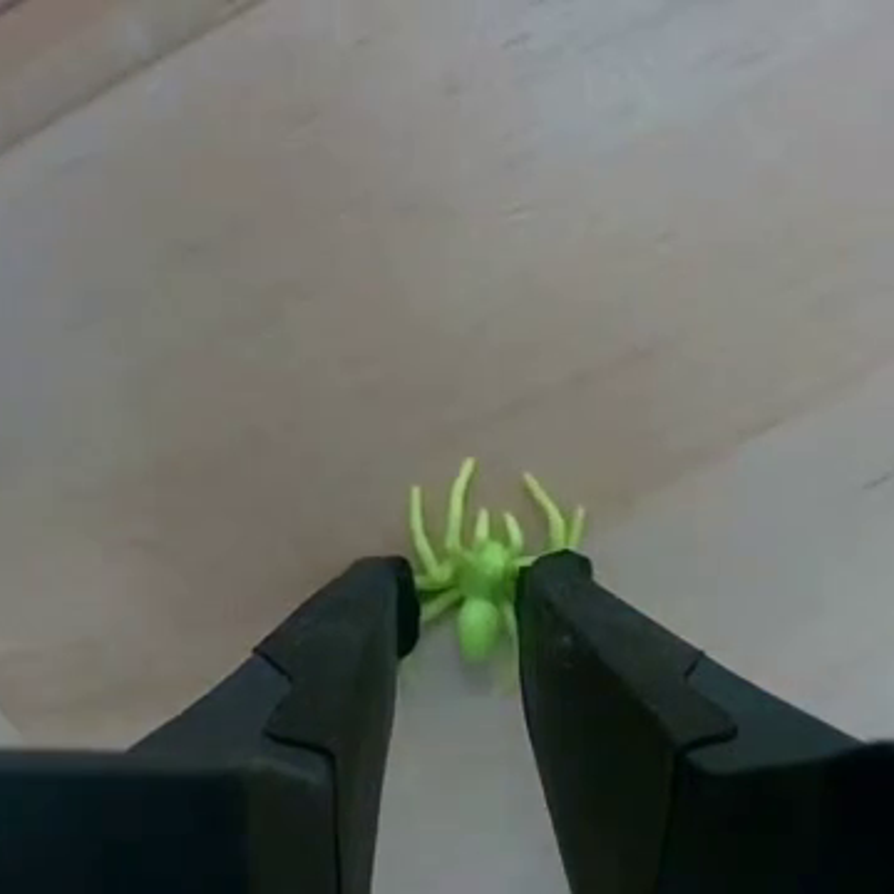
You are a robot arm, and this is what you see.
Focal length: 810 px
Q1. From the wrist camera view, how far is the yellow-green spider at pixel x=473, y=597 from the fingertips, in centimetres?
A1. ~1cm.

